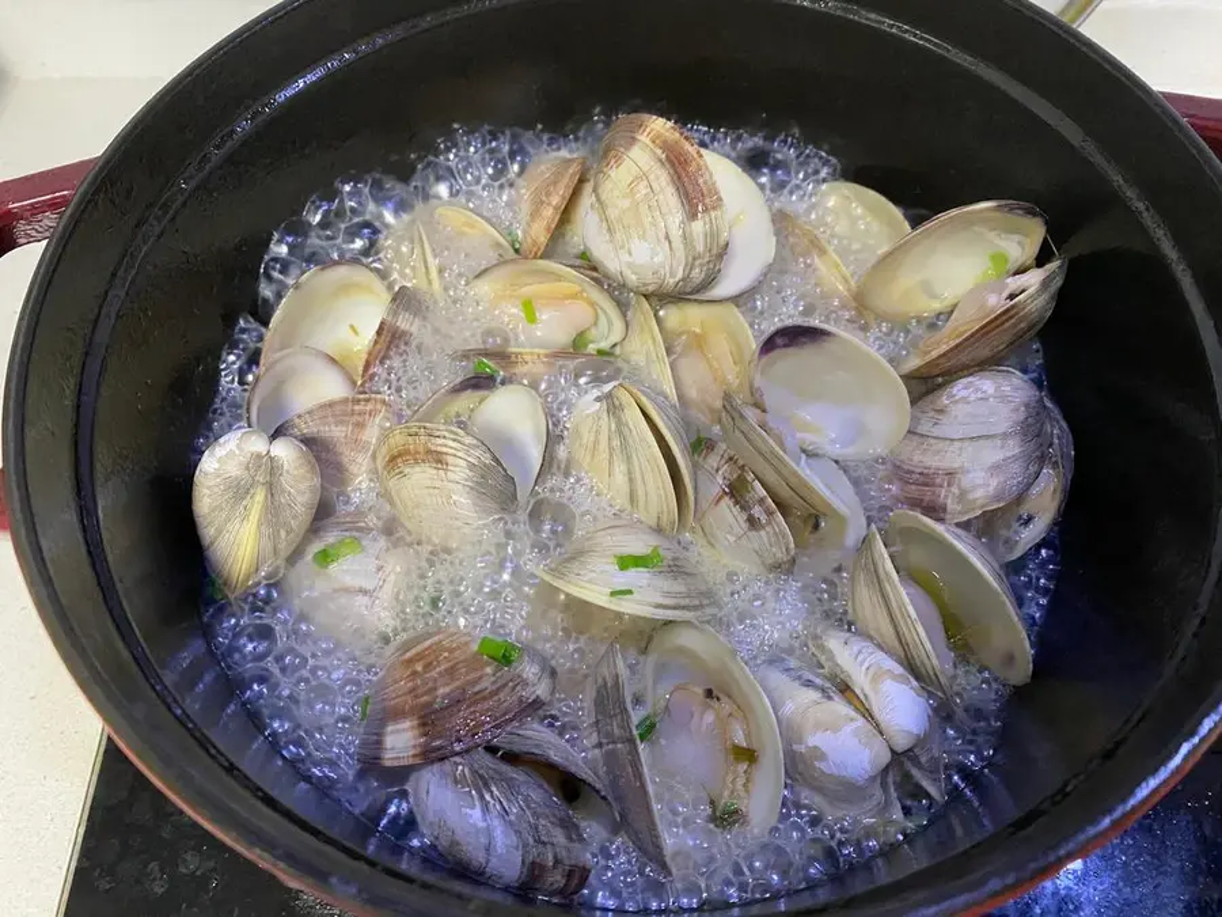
Query: depth from camera for the clam at 621,757
(Unit: m)
Result: In camera coordinates, the clam at 621,757 has a depth of 0.287 m.
Query: From end to end, how long is the clam at 621,757? (Unit: m)
Result: Physically, the clam at 621,757 is about 0.053 m in length.
